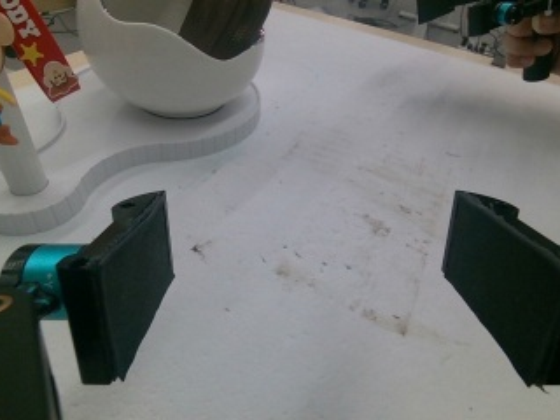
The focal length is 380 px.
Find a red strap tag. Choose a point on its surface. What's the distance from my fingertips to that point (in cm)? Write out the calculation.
Where the fingertips would meet: at (309, 231), depth: about 11.2 cm
Red strap tag: at (35, 48), depth: about 17.6 cm
Forward = object depth - fingertip depth = 17.6 - 11.2 = 6.4 cm
Right of the fingertips: about -12.2 cm
Down from the fingertips: about -8.2 cm
Distance = sqrt(forward^2 + right^2 + down^2) = sqrt(6.4^2 + (-12.2)^2 + (-8.2)^2) = 16.0 cm
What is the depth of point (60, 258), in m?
0.074
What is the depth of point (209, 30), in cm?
26.6
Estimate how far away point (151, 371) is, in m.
0.159
